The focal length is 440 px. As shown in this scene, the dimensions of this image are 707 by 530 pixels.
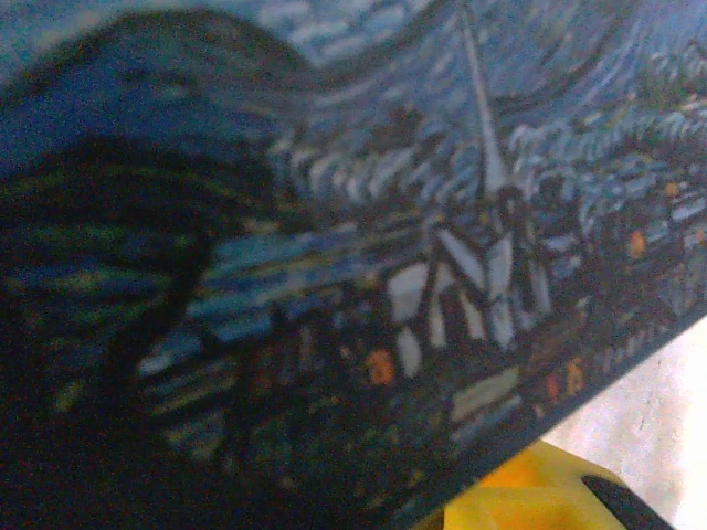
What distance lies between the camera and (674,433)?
0.243 meters

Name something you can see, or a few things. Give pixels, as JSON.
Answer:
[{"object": "tin", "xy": [442, 221]}]

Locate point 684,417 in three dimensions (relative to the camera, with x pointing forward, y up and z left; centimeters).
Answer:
(24.7, -8.6, -19.4)

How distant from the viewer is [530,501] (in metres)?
0.057

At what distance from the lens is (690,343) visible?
0.801 feet

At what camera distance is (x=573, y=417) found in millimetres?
190

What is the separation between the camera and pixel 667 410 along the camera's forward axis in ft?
0.775

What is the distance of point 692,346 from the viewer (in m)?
0.244

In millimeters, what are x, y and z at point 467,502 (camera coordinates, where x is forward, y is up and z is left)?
(58, -32, -16)

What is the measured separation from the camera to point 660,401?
0.231 meters

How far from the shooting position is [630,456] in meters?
0.219
